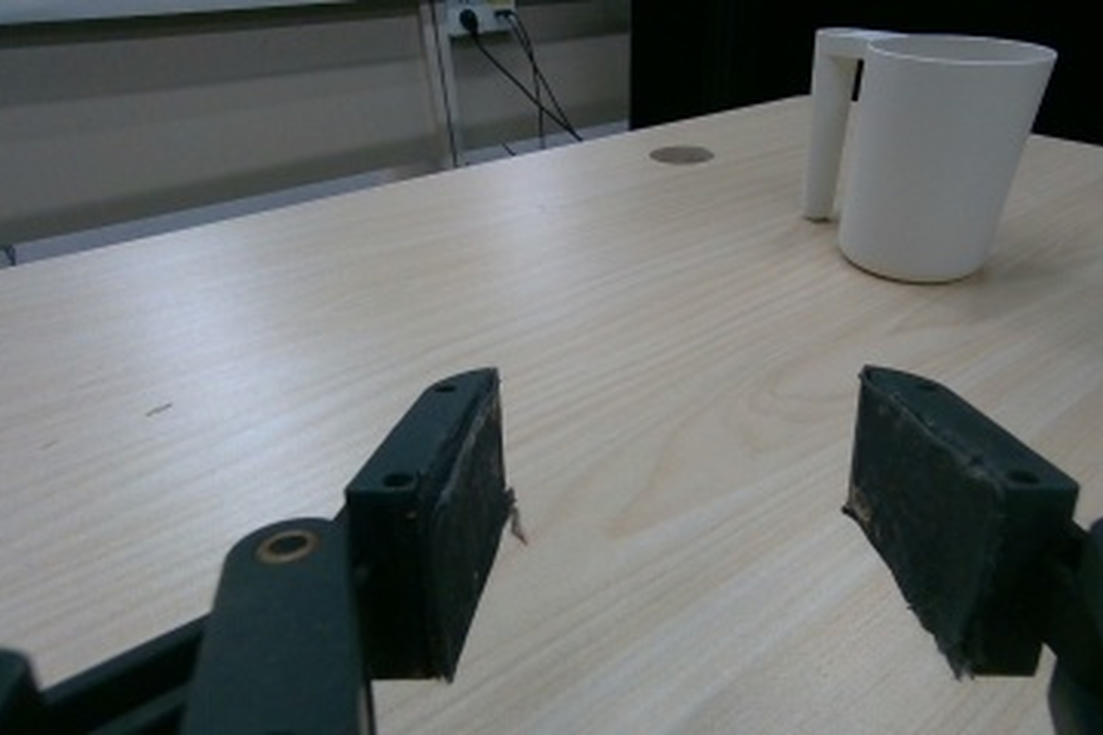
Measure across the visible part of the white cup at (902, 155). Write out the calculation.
True span ~ 10.0 cm
Edge pixels: (810, 149), (1015, 164)
Apparent span = sqrt((1015 - 810)**2 + (164 - 149)**2) = 206 px
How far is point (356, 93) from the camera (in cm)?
138.8
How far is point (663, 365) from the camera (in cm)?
25.4
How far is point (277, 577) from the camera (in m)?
0.062
